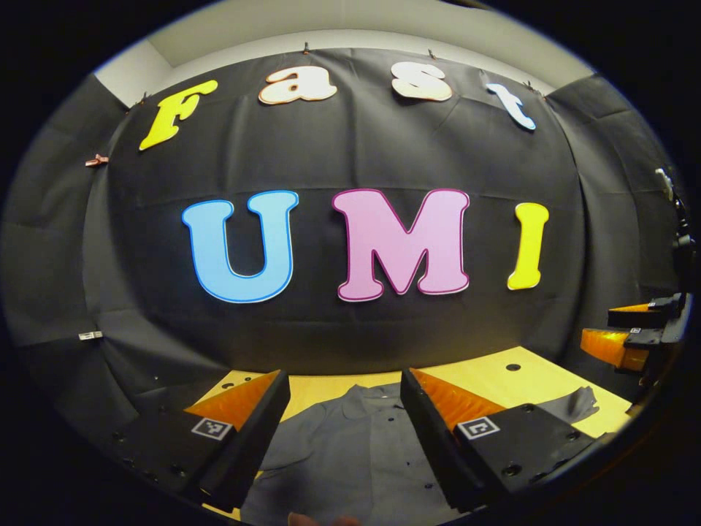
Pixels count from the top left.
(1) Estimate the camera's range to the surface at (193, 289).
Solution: 579 mm.
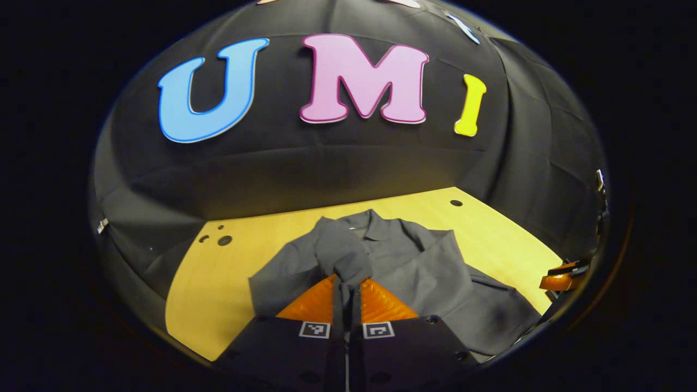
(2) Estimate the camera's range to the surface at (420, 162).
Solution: 558 mm.
